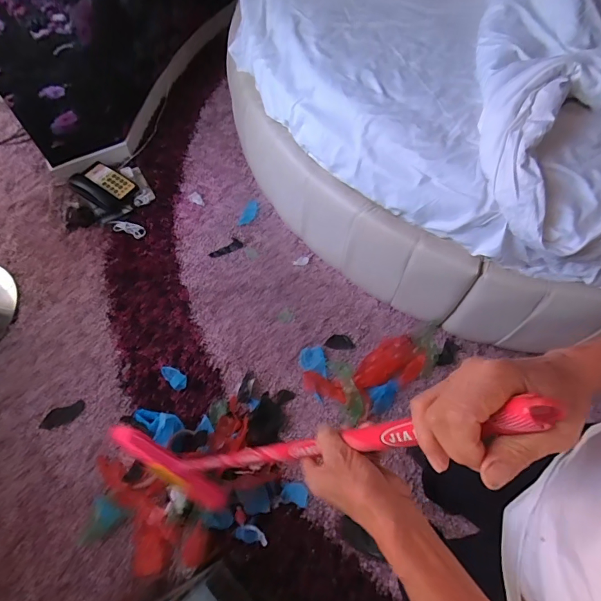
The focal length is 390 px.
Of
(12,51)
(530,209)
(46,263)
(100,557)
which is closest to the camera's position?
(530,209)

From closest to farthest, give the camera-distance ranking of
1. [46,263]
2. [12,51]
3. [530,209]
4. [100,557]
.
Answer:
[530,209], [100,557], [12,51], [46,263]

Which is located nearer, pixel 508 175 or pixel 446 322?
pixel 508 175

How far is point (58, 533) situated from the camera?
3.328ft

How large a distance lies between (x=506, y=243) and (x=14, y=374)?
1.423 metres

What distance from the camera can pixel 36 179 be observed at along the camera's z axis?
60.43 inches

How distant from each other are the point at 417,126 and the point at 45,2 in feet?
3.449

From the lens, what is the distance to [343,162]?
1.078 meters

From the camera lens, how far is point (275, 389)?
120.3cm

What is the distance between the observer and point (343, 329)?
4.305 ft

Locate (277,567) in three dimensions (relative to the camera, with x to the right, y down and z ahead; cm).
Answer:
(-5.9, 67.3, 99.3)

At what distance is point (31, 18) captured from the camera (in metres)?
1.098

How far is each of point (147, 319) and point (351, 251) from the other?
698 mm

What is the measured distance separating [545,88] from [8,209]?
174.8 cm

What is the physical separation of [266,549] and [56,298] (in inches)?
39.78

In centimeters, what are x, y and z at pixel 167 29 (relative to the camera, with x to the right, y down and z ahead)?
(-53.1, -108.3, 157.7)

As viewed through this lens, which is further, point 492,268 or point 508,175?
point 492,268

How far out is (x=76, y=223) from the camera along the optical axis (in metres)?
1.463

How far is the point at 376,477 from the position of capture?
0.361 m

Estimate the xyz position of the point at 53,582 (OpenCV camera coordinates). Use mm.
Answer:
(-601, 684, 959)

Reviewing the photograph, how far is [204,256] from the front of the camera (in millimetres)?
1417

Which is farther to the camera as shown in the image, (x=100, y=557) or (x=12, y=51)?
(x=12, y=51)

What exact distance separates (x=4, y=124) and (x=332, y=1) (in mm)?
1428
